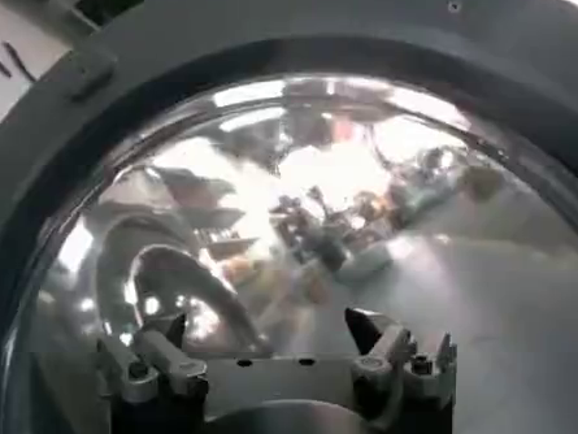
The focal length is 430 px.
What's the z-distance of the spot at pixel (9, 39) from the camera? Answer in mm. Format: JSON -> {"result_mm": 2645}
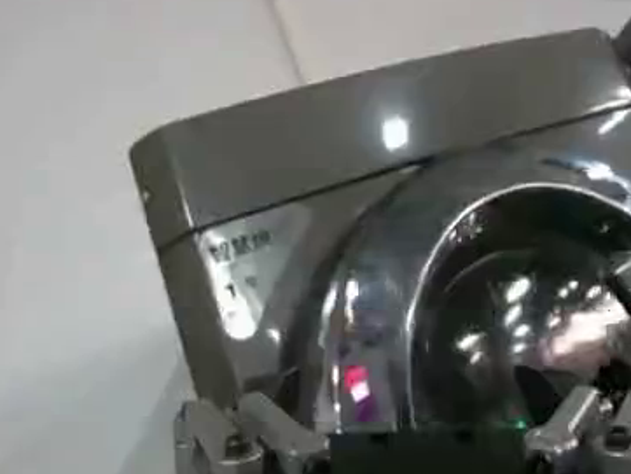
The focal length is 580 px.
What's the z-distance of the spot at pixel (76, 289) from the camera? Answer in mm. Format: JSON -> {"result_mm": 1364}
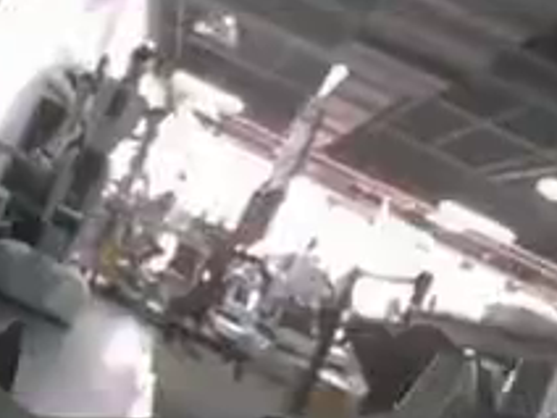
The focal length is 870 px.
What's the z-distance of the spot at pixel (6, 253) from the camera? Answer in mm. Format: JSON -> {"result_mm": 5105}
